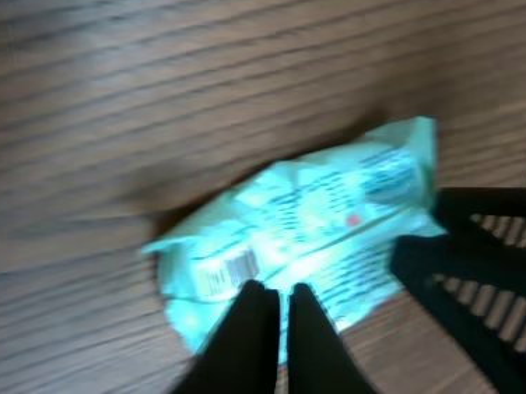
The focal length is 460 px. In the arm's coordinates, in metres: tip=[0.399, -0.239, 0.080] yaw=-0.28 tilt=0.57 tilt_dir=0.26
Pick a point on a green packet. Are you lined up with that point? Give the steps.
Green packet: at (305, 225)
Spot straight below the gripper: (162, 195)
Gap right in the picture ≈ 0.048 m
Gap up in the picture ≈ -0.012 m
Picture right, in the arm's axes = (cos(yaw), sin(yaw)) = (cos(-0.28), sin(-0.28)) = (0.961, -0.276)
Picture up, in the arm's axes = (-sin(yaw), cos(yaw)) = (0.276, 0.961)
Move = gap right · picture right + gap up · picture up = 0.048 · (0.961, -0.276) + (-0.012) · (0.276, 0.961) = (0.043, -0.025) m
Target = tip + move = (0.399, -0.239) + (0.043, -0.025) = (0.442, -0.264) m
Distance to move = √(0.043² + (-0.025)²) = 0.050 m
Lined up (within 0.02 m)? 0.050 ≥ 0.02, so no
